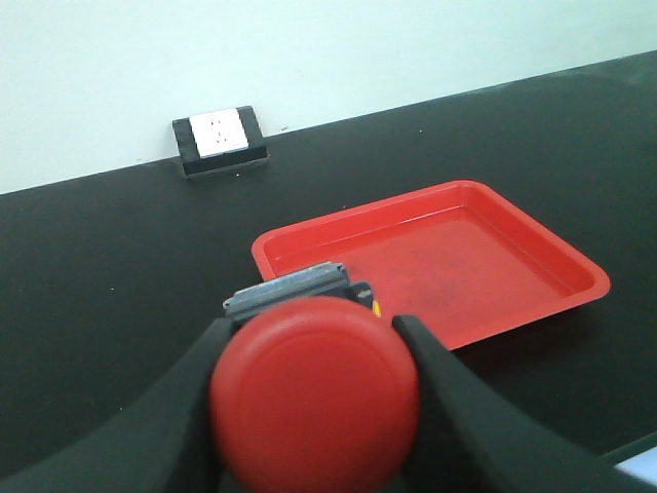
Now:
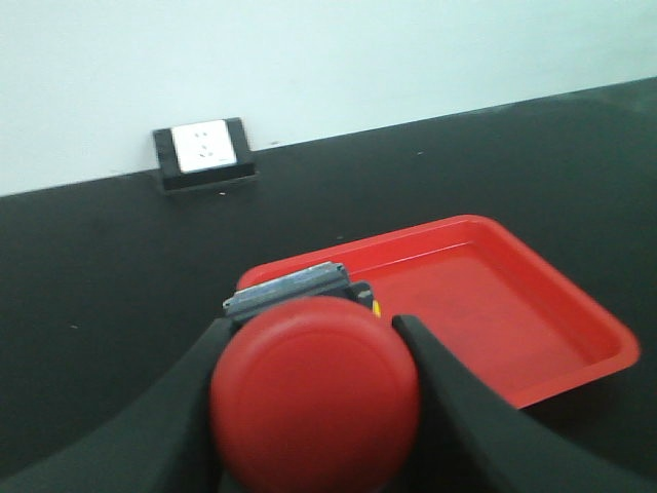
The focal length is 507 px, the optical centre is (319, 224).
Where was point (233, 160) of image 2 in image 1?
[246, 144]
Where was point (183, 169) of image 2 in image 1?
[201, 155]
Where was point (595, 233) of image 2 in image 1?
[582, 192]
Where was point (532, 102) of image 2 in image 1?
[530, 79]
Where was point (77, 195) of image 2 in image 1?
[107, 182]
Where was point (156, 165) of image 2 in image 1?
[177, 153]
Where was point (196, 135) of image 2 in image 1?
[211, 123]
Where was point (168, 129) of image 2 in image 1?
[187, 119]
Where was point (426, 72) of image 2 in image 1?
[425, 55]
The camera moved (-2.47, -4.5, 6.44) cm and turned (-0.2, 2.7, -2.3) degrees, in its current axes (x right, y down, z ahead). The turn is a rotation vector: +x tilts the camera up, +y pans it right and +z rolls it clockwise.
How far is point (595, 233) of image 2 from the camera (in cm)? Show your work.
Match in image 1: (582, 192)
Lens distortion: small
Without the rotation = (582, 192) rotated by (0.2, -2.7, 2.3) degrees = (554, 201)
Shift in x = 554 - 595 = -41 px
Pixels from centre = 554 - 319 = 235 px
Depth = (focal length * move right - pixels from centre * move ahead) / shift = (507 * (-2.47) - 235 * 6.44) / (-41) = (-1252.29 - 1513.4) / (-41) = -2765.69 / (-41) = 67.5 cm
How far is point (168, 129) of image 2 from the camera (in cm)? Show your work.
Match in image 1: (187, 119)
Lens distortion: small
Without the rotation = (187, 119) rotated by (0.2, -2.7, 2.3) degrees = (165, 110)
Shift in y = 110 - 129 = -19 px
Pixels from centre = 110 - 224 = -114 px
Depth = (focal length * move down - pixels from centre * move ahead) / shift = (507 * (-4.5) - (-114) * 6.44) / (-19) = (-2281.5 - (-734.16)) / (-19) = -1547.34 / (-19) = 81.4 cm
